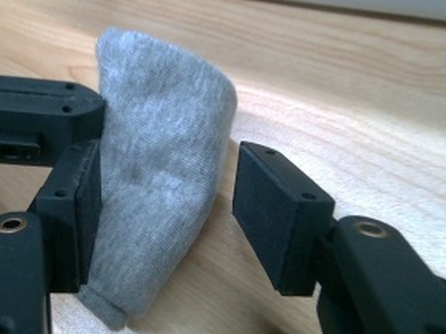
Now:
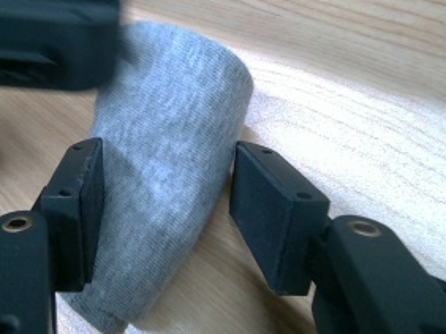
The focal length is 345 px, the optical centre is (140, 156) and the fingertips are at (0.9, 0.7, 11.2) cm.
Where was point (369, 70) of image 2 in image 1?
[320, 87]
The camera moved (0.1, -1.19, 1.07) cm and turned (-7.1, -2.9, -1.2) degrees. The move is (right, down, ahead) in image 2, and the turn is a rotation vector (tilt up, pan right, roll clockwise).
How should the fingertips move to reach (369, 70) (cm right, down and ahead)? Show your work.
Match in image 1: (320, 87)
Lens distortion: small
Without the rotation = (320, 87) rotated by (7.1, 2.9, 1.2) degrees = (351, 43)
Disparity in y = 43 - 70 = -27 px
Pixels from centre = 43 - 156 = -113 px
Depth = (focal length * move down - pixels from centre * move ahead) / disparity = (345 * (-1.19) - (-113) * 1.07) / (-27) = (-410.55 - (-120.91)) / (-27) = -289.64 / (-27) = 10.7 cm
Right of the camera = (x - centre x) * depth / focal length = (369 - 140) * 10.7 / 345 = 7.1 cm
Down from the camera = (y - centre y) * depth / focal length = (70 - 156) * 10.7 / 345 = -2.7 cm
From the fingertips = (right, down, depth) - fingertips = (7.1, -2.7, 10.7) - (0.9, 0.7, 11.2) = (6.2, -3.4, -0.5) cm
Between the fingers? no
